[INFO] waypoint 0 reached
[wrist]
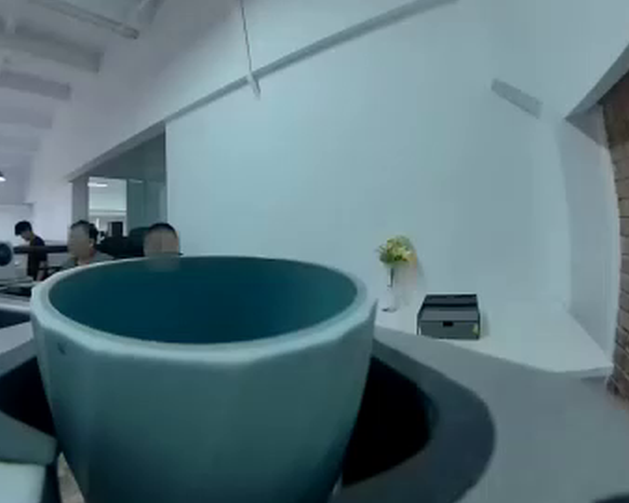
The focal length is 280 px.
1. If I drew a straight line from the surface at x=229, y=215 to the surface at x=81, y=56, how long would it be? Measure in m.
3.37 m
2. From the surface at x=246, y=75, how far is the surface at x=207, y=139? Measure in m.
0.57 m
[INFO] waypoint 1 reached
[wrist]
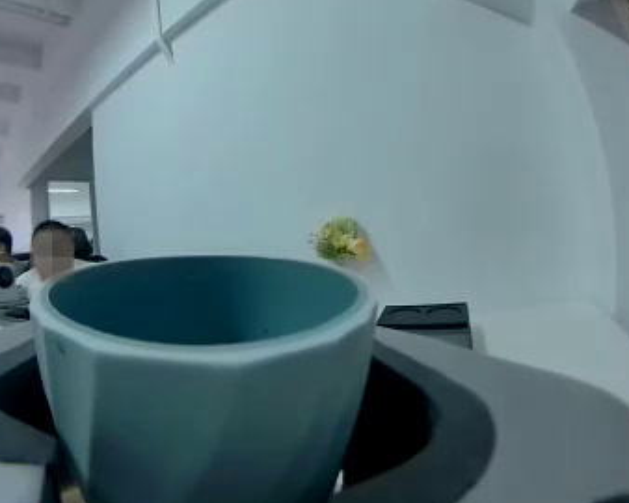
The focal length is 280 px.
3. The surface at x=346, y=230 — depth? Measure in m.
0.86 m
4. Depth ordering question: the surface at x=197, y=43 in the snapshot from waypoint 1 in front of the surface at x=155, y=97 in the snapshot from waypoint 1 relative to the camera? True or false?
True
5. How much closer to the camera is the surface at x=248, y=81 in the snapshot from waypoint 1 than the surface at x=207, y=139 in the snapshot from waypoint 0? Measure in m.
0.88 m
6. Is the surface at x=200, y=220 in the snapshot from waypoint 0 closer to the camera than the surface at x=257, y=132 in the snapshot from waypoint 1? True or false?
False
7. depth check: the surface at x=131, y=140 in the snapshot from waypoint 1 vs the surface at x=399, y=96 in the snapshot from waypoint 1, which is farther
The surface at x=131, y=140 in the snapshot from waypoint 1
